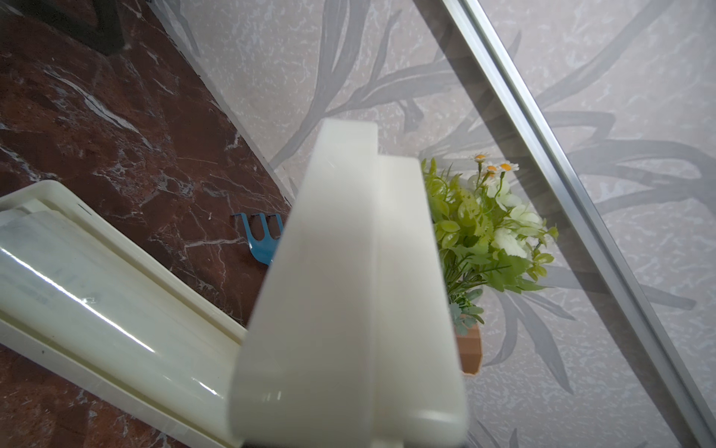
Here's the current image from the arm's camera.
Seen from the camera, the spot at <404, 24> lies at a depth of 36 cm.
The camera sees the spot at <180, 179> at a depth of 36 cm.
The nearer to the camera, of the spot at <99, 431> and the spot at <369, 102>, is the spot at <99, 431>.
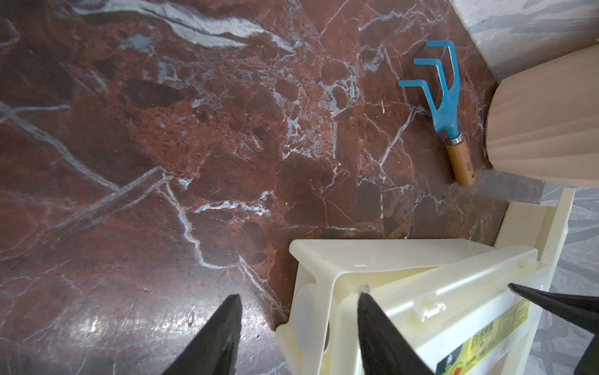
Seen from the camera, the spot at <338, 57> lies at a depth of 19 cm.
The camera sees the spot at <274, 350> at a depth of 19 cm.
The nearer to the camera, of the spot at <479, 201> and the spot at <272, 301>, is the spot at <272, 301>.
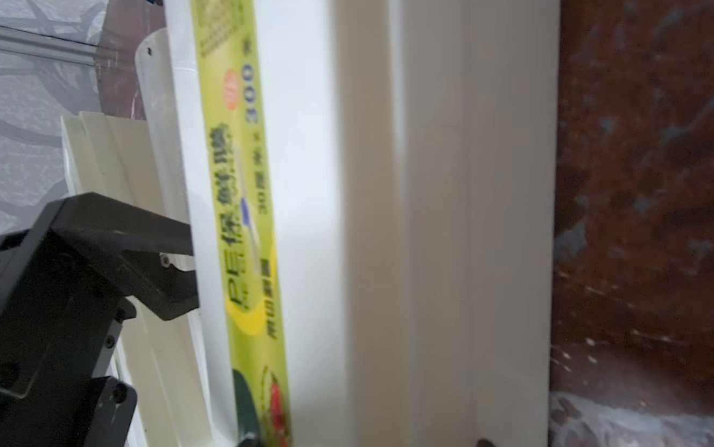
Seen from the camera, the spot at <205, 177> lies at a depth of 10 cm.
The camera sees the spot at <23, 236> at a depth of 14 cm.
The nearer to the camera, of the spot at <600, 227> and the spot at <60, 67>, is the spot at <600, 227>.
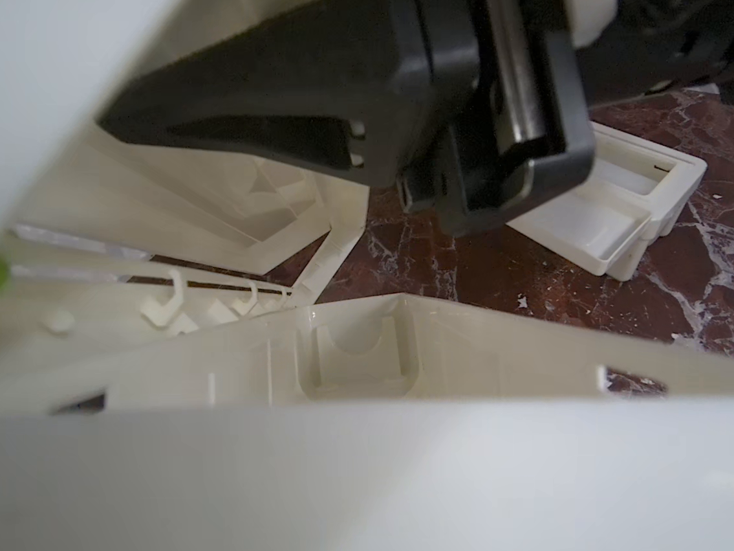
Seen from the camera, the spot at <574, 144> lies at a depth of 8 cm.
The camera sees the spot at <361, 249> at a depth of 47 cm.
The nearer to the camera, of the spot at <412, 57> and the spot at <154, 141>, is the spot at <412, 57>.
